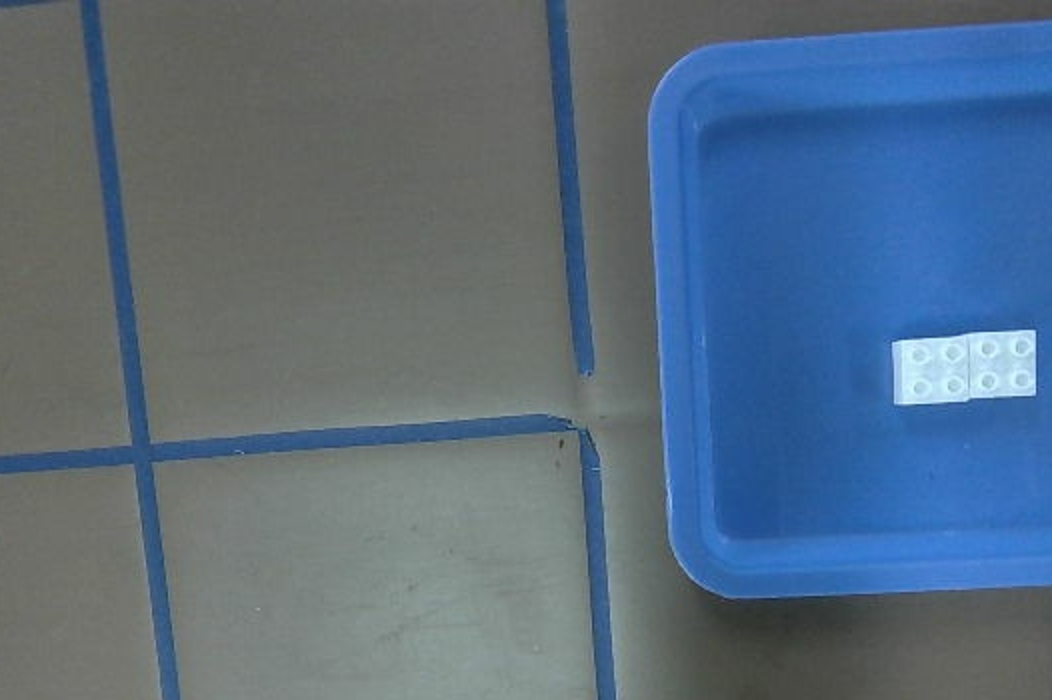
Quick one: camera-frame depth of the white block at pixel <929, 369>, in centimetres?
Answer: 45.6cm
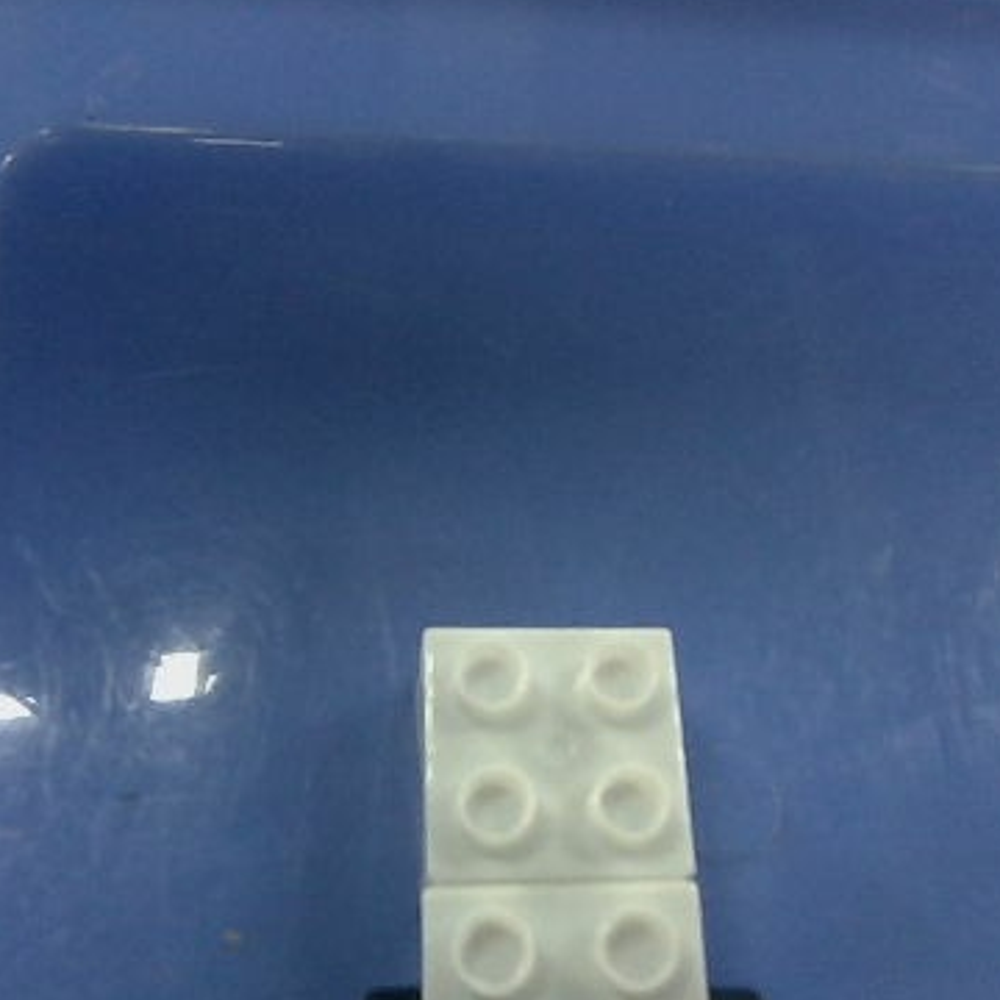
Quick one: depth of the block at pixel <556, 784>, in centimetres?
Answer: 15.5cm
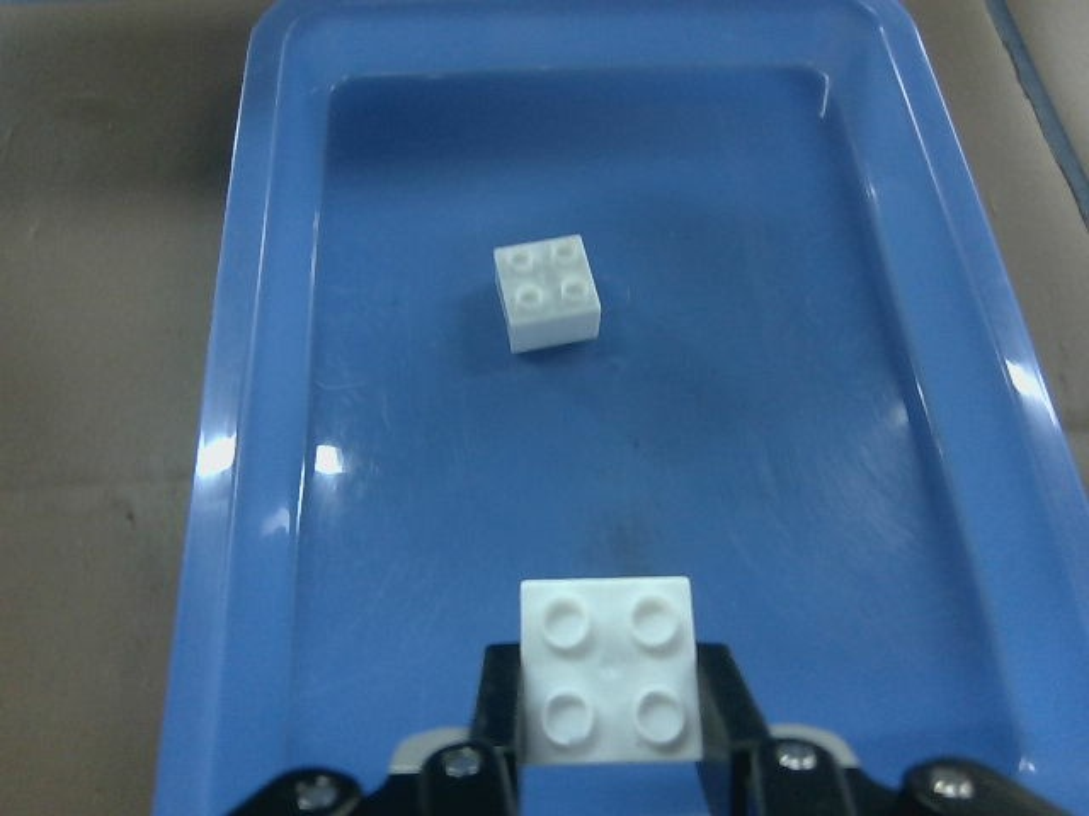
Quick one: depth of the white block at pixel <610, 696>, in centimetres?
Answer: 14.3cm
